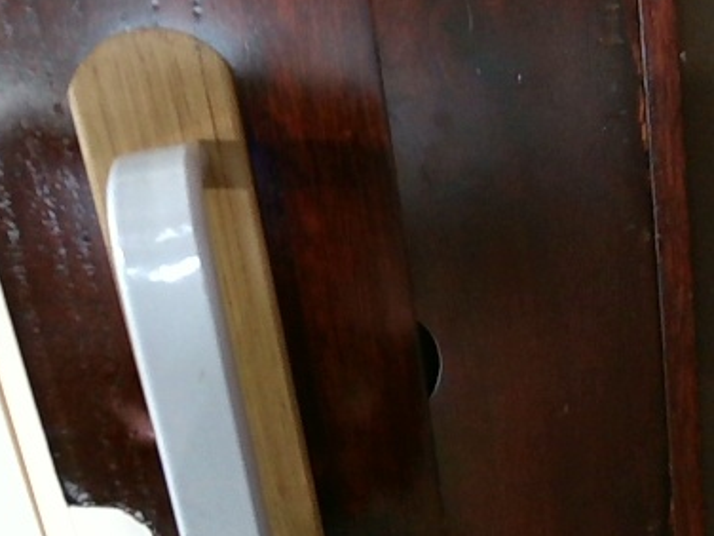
The distance from the camera to the spot at x=321, y=426 is 147 mm.
Measured from the camera, the farther of the spot at x=688, y=301 and the spot at x=156, y=329 is the spot at x=688, y=301.
Measured in 3D, the distance from the spot at x=547, y=33 to the spot at x=67, y=267 is 175 mm.
Between the spot at x=547, y=33 and the spot at x=312, y=516, the one more in the foreground is the spot at x=312, y=516.
The distance between the lens and the spot at x=67, y=267 is 136 mm.
A string stretched from the spot at x=156, y=329 to the spot at x=464, y=177 would measure 162 mm.
The camera's distance to the spot at x=464, y=177 comes out to 250 mm.
